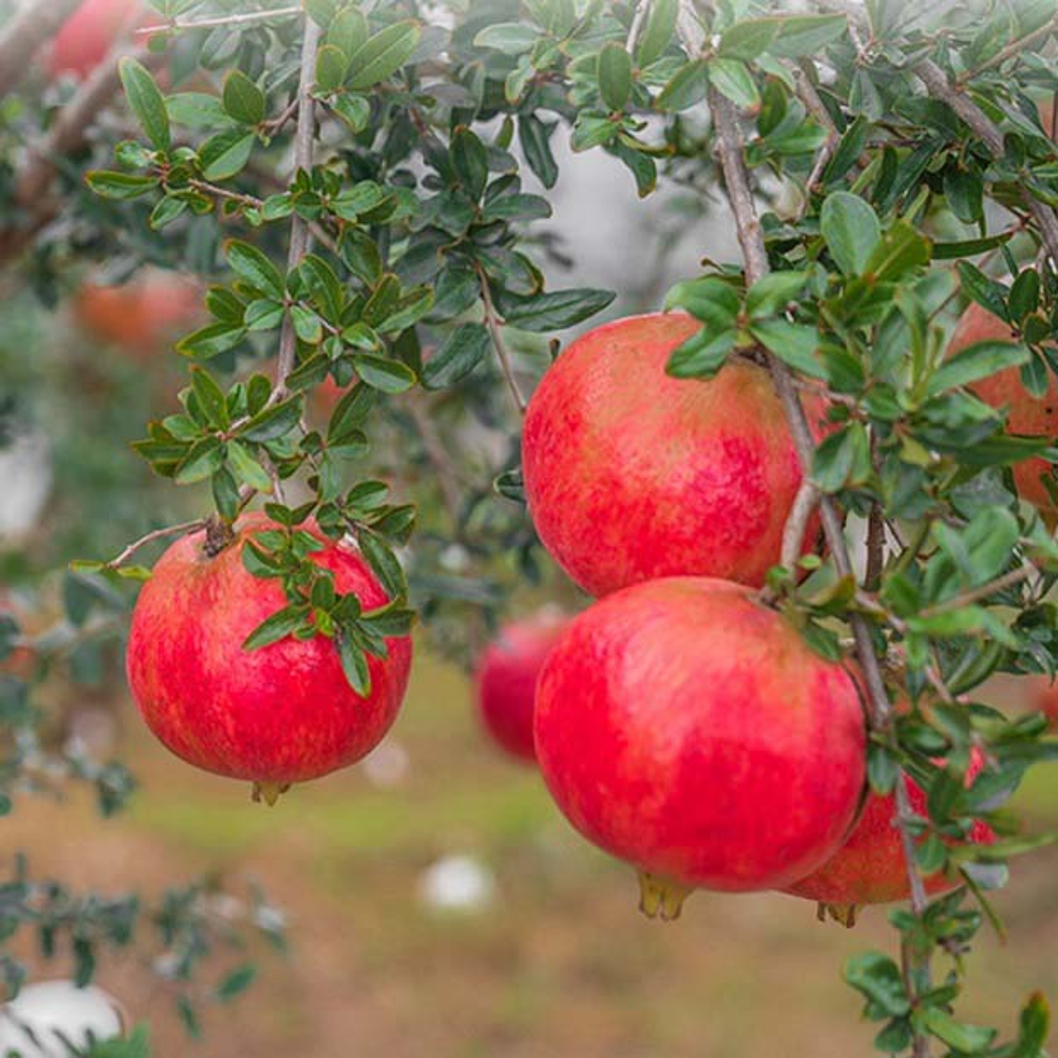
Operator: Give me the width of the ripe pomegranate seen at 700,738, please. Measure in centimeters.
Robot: 9.7 cm
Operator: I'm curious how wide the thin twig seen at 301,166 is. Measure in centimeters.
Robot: 0.4 cm
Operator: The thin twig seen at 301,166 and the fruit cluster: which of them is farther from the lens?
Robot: the thin twig
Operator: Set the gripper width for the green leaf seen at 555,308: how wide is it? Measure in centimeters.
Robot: 1.3 cm
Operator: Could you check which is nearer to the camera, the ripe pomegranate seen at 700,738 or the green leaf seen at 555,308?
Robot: the ripe pomegranate
